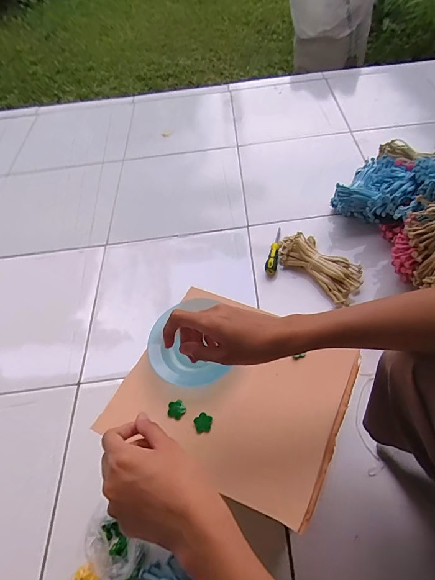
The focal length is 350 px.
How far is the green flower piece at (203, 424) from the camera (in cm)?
44.0
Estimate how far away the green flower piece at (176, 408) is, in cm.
45.0
